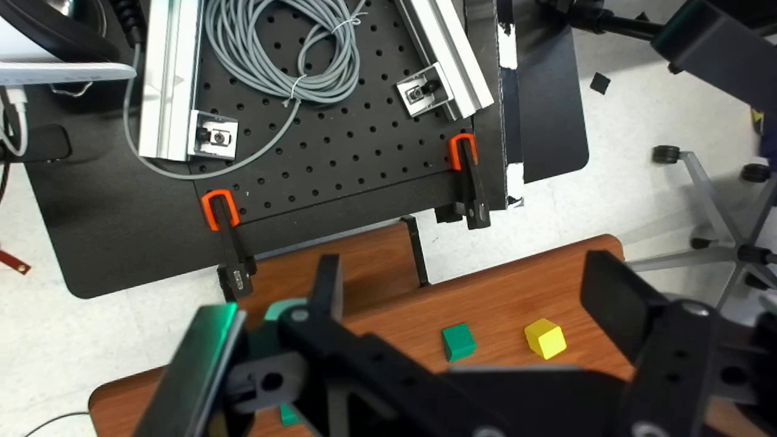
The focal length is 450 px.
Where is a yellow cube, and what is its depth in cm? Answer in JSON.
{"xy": [546, 338], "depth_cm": 49.1}
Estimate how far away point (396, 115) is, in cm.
46.3
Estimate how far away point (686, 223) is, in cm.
150.7
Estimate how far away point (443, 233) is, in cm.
130.0
